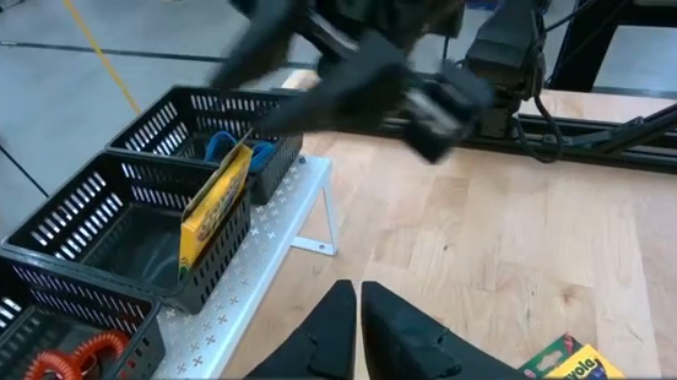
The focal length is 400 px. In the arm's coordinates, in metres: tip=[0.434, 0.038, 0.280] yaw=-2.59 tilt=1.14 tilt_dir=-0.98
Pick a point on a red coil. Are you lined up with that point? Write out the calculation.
Red coil: at (71, 361)
Where the gripper would land if lowered vertically: below the picture
Error right in the picture ≈ -0.184 m
Error up in the picture ≈ 0.054 m
Picture right, in the arm's axes = (cos(yaw), sin(yaw)) = (cos(-2.59), sin(-2.59)) = (-0.852, -0.524)
Picture up, in the arm's axes = (-sin(yaw), cos(yaw)) = (0.524, -0.852)
Move = error right × picture right + error up × picture up = -0.184 × (-0.852, -0.524) + 0.054 × (0.524, -0.852) = (0.185, 0.050) m
New position = tip + move = (0.434, 0.038) + (0.185, 0.050) = (0.619, 0.088) m
Distance to move = √(0.185² + 0.050²) = 0.192 m
Lined up (within 0.02 m)? 0.192 ≥ 0.02, so no
